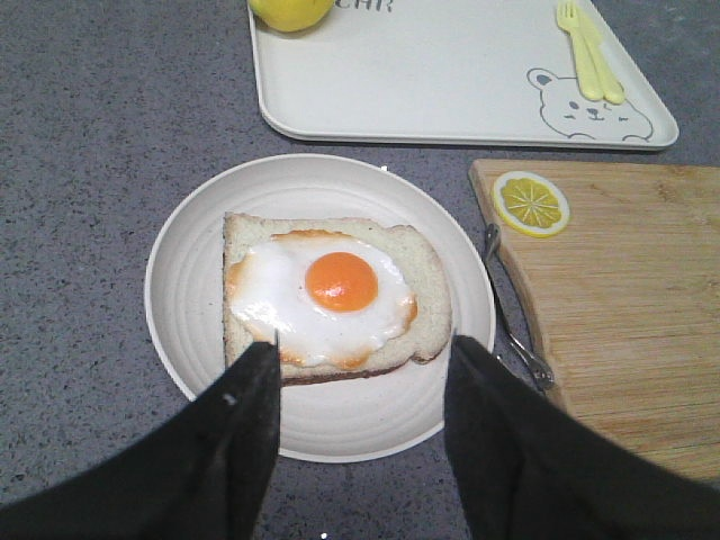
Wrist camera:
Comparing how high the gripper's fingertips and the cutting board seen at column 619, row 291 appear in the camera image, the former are lower.
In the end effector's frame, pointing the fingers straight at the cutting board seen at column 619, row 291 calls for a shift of 17.7 cm to the right and 8.8 cm down.
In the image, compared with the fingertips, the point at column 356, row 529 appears lower.
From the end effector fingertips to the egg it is 19.5 cm.
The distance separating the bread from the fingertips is 20.6 cm.
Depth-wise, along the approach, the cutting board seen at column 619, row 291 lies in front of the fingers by 24.1 cm.
